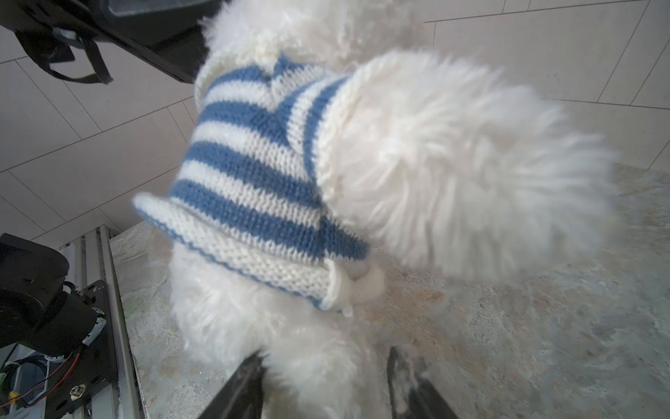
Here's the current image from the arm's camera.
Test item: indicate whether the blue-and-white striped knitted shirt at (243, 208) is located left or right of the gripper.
left
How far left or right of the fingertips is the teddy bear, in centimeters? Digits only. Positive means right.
+1.1
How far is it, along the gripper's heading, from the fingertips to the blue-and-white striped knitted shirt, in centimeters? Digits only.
0.5
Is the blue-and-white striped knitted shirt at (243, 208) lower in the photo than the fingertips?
no
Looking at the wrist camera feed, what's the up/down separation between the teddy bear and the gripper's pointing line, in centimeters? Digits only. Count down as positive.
-7.8
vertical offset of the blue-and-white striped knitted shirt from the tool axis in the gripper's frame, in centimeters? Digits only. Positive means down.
-5.9
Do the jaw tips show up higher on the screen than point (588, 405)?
yes
